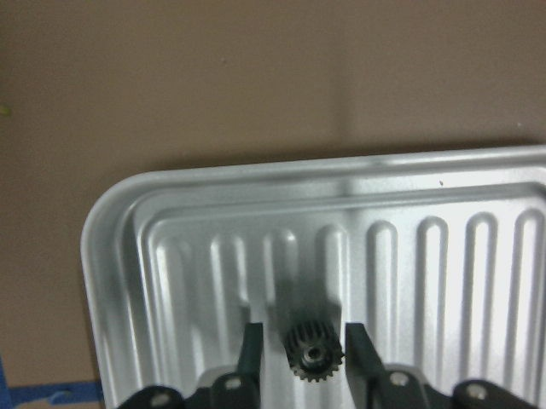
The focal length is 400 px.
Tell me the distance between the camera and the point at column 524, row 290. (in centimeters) 16.4
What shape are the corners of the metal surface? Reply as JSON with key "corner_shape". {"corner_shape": "rounded"}
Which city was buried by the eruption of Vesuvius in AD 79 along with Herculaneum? Pompeii was buried in that eruption.
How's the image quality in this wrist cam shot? It's a bit soft and grainy, with fairly dim lighting.
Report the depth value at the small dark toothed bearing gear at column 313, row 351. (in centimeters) 13.9
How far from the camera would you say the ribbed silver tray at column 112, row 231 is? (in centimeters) 14.6
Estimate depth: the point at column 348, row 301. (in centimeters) 15.9
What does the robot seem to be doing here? Picking up or placing a small part
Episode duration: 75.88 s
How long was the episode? 75.88 s
